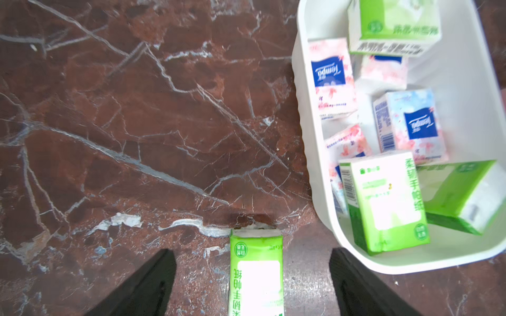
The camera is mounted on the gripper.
* **the pink tissue pack at (331, 62) vertical misalignment, end effector frame:** up 87 millimeters
* **claw tip to the white storage box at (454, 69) distance:** 252 millimeters
* **the green-and-white pack at (255, 297) offset from gripper (L/R):** right 3 millimeters
* **the green-and-white pack at (255, 297) forward offset from the fingertips along the approach axis:** 25 millimeters
* **offset from gripper axis to the green pack at (380, 180):** right 104 millimeters, then up 7 millimeters
* **Own-frame vertical end effector shift toward the green-and-white pack at (255, 297):** down
* **the pink tissue pack at (331, 62) L/R of the fingertips:** right
